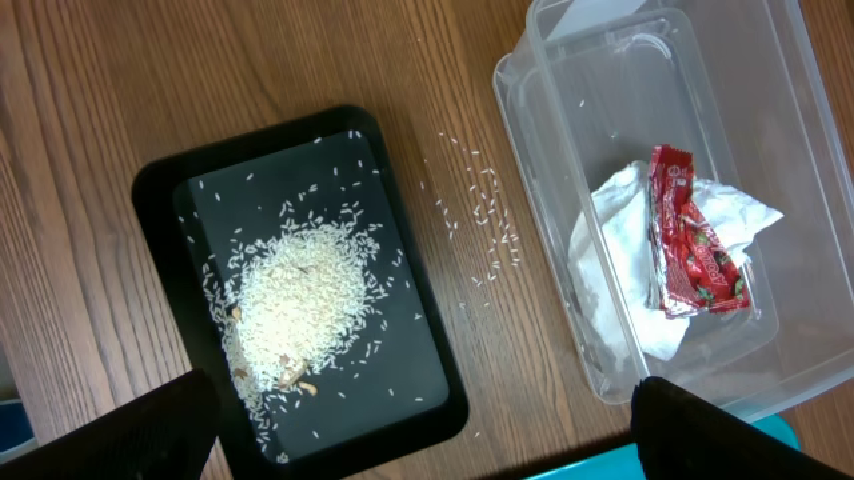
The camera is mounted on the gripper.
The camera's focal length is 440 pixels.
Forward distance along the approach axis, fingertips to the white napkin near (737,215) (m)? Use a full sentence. Depth-wise, along the approach, the white napkin near (737,215) lies in front of the fingers by 0.247 m.
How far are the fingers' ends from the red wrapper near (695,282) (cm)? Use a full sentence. The red wrapper near (695,282) is located 31.4 cm from the end effector's fingertips.
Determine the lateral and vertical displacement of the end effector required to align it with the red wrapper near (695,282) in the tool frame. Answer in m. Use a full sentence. To line the gripper up with the red wrapper near (695,282) in its own frame, it should move 0.206 m right and 0.101 m down.
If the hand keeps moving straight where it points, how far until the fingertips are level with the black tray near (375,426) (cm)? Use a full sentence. Measured along the approach axis, the fingertips are short of the black tray near (375,426) by 19.2 cm.
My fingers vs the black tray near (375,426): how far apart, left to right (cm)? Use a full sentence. The sideways correction needed to align the end effector with the black tray near (375,426) is 4.5 cm left.
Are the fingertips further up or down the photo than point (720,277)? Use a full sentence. In the photo, the fingertips appear further down.
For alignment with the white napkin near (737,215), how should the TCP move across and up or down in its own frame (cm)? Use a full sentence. The alignment correction needed for the white napkin near (737,215) in the gripper frame is 24.6 cm right and 5.9 cm down.
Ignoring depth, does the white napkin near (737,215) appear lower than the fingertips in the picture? No.
